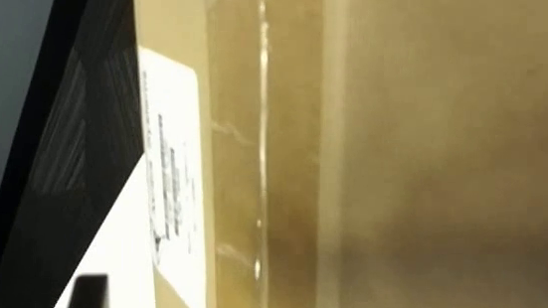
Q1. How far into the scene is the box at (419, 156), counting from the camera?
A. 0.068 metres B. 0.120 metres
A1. B. 0.120 metres

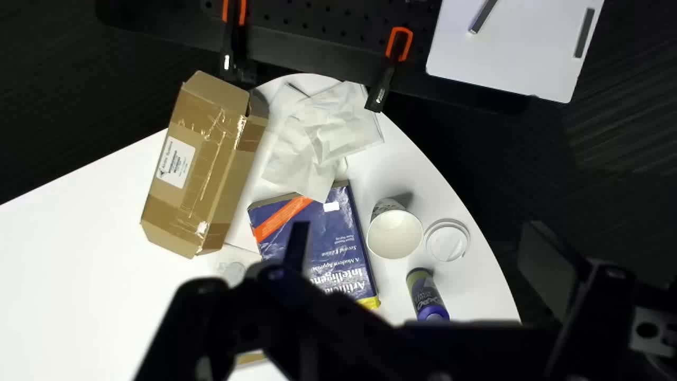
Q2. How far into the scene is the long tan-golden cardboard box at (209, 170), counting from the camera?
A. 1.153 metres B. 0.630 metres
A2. B. 0.630 metres

